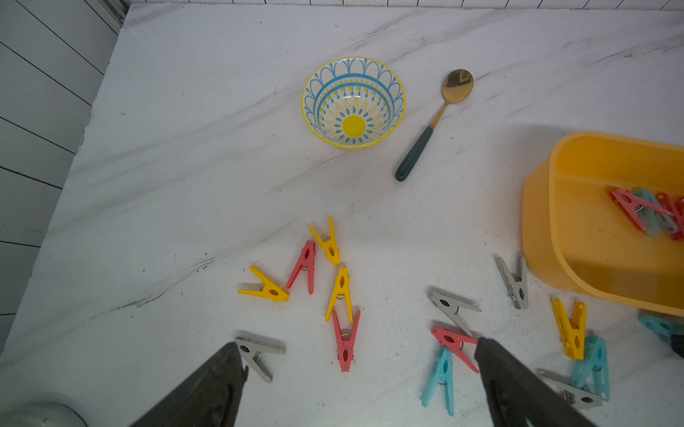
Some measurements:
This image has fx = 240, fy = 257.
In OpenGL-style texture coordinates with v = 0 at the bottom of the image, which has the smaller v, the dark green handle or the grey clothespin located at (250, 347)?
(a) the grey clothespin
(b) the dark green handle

a

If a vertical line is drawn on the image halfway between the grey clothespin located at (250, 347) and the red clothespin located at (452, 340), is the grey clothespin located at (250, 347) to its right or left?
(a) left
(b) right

a

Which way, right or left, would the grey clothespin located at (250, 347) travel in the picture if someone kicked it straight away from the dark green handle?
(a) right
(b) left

b

